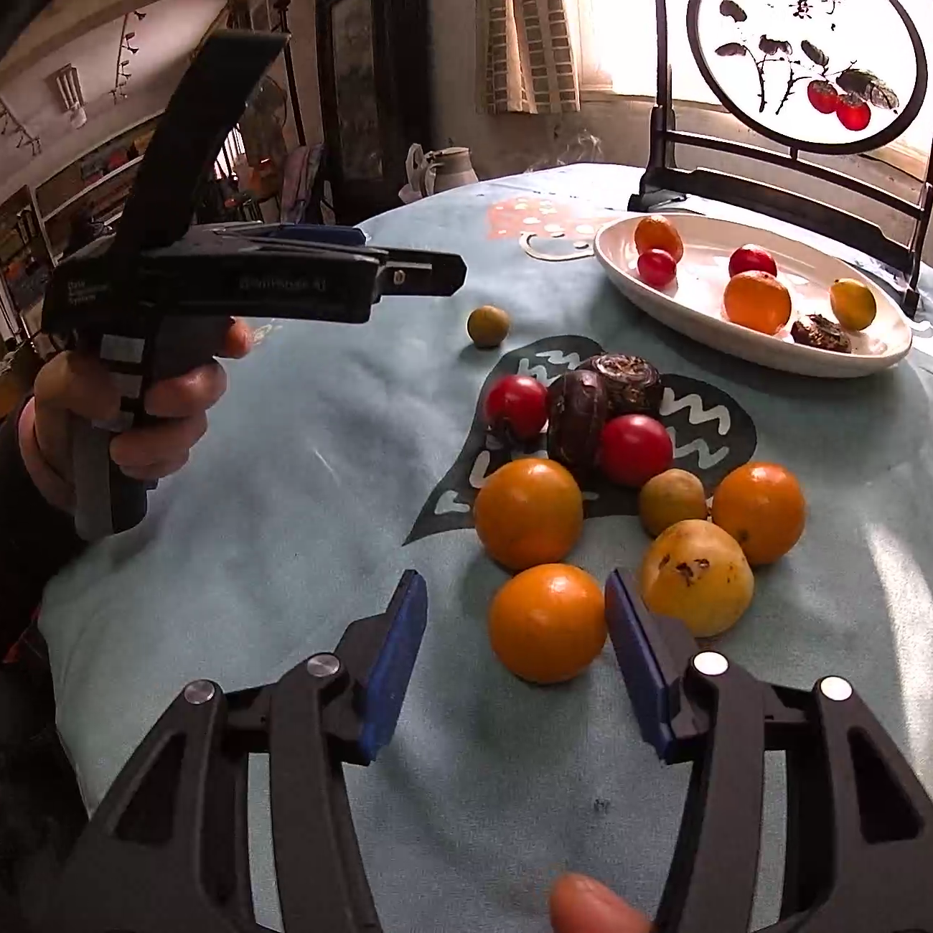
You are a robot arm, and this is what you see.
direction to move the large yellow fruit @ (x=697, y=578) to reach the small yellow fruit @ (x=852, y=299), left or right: right
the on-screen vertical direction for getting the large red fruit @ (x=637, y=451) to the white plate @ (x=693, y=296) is up
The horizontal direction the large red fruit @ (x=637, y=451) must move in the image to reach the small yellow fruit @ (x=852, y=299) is right.
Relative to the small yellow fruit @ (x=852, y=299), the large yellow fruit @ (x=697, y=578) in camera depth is closer.
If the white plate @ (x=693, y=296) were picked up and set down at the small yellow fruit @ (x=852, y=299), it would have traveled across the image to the right.
